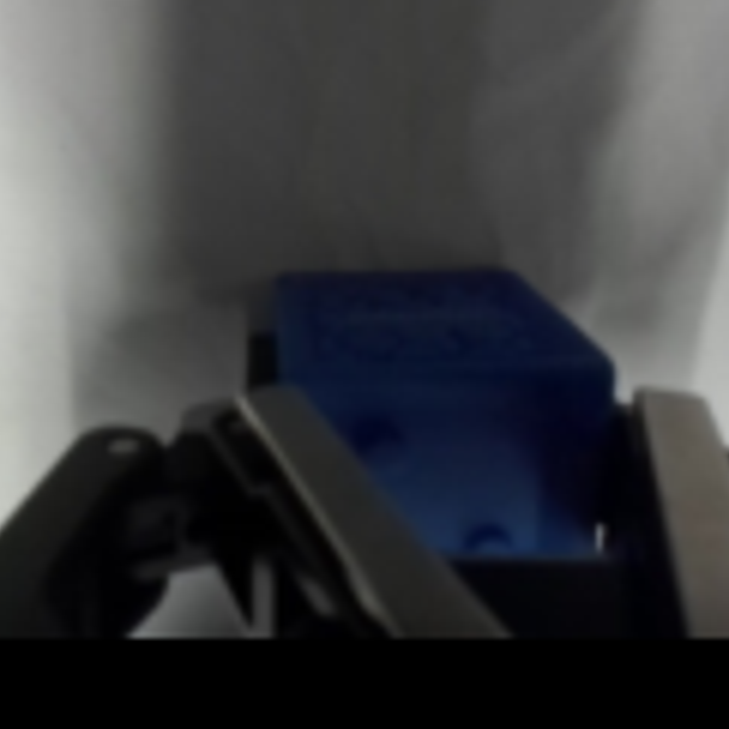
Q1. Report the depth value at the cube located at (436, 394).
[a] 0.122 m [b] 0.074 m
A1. [a]

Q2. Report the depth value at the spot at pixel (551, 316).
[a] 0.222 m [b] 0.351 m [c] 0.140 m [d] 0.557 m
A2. [c]

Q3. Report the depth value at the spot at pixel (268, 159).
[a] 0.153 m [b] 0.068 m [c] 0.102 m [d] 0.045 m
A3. [a]

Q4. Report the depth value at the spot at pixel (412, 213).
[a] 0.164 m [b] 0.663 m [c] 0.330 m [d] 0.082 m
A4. [a]

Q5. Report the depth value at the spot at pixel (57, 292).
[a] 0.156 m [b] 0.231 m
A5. [a]

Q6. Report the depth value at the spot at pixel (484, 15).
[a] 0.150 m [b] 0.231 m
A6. [a]

